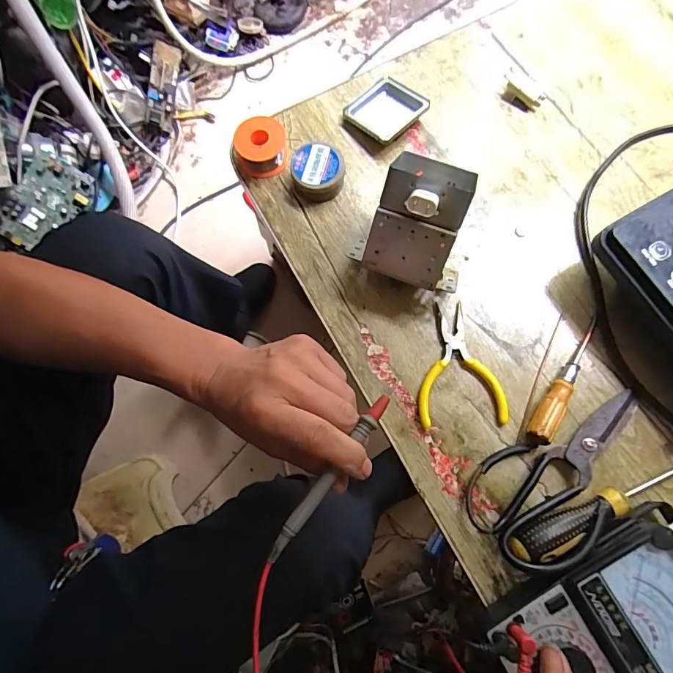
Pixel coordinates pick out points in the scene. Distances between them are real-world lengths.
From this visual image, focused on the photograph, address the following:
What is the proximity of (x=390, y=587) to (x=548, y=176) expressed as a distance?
2.358 ft

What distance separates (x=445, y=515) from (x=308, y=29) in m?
1.24

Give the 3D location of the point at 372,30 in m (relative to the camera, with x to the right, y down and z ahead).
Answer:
(0.088, -0.771, 1.124)

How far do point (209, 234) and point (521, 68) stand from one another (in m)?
0.70

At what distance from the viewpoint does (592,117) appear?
484 millimetres

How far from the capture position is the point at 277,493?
1.141 feet

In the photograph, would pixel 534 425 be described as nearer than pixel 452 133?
Yes

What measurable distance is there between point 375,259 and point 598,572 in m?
0.30

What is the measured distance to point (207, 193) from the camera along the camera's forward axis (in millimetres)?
1017

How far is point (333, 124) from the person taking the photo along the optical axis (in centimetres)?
49.2

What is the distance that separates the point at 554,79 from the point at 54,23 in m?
0.95

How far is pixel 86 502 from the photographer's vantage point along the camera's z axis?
1.892ft

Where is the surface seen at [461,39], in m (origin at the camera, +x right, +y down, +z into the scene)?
(0.147, -0.347, 0.523)

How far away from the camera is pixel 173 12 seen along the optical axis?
1006mm

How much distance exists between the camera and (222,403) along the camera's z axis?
293 millimetres

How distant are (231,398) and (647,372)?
0.38 m

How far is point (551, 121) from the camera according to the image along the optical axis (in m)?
0.48

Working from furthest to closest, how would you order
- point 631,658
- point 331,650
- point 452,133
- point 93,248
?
point 331,650 > point 452,133 > point 93,248 > point 631,658

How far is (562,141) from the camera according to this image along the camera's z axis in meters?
0.47

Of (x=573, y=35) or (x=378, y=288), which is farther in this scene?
(x=573, y=35)

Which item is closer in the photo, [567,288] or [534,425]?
[534,425]

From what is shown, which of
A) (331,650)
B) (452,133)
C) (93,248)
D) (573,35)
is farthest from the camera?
(331,650)

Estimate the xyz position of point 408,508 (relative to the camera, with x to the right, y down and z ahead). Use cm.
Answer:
(14.2, 35.1, 80.9)
